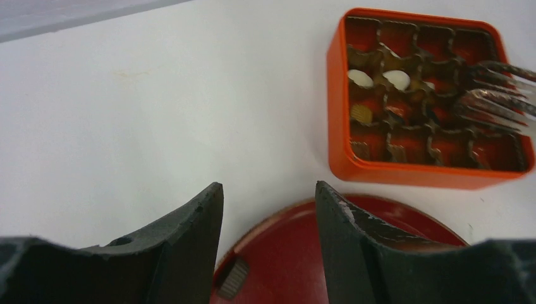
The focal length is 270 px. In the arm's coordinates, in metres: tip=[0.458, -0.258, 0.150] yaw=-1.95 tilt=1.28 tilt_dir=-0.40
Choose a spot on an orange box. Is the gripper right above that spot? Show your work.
Orange box: pixel (354, 169)
Where the gripper would land: (262, 219)
Offset right in the picture: about 0.084 m
Offset up in the picture: about 0.043 m
Picture right, in the arm's axes = (cos(yaw), sin(yaw)) = (cos(-1.95), sin(-1.95)) = (-0.370, -0.929)
Picture up, in the arm's axes = (-sin(yaw), cos(yaw)) = (0.929, -0.370)
Move = offset right * picture right + offset up * picture up = 0.084 * (-0.370, -0.929) + 0.043 * (0.929, -0.370) = (0.009, -0.094) m
Goal = tip + move = (0.458, -0.258) + (0.009, -0.094) = (0.467, -0.352) m
Length of the move = sqrt(0.009^2 + (-0.094)^2) = 0.094 m
Lined up (within 0.02 m)? 0.094 >= 0.02, so no
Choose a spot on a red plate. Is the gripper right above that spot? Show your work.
Red plate: pixel (278, 247)
Where the gripper would land: (262, 219)
Offset right in the picture: about 0.015 m
Offset up in the picture: about -0.023 m
Picture right, in the arm's axes = (cos(yaw), sin(yaw)) = (cos(-1.95), sin(-1.95)) = (-0.370, -0.929)
Picture up, in the arm's axes = (-sin(yaw), cos(yaw)) = (0.929, -0.370)
Move = offset right * picture right + offset up * picture up = 0.015 * (-0.370, -0.929) + (-0.023) * (0.929, -0.370) = (-0.027, -0.005) m
Goal = tip + move = (0.458, -0.258) + (-0.027, -0.005) = (0.431, -0.263) m
Length of the move = sqrt((-0.027)^2 + (-0.005)^2) = 0.027 m
Lined up (within 0.02 m)? 0.027 >= 0.02, so no
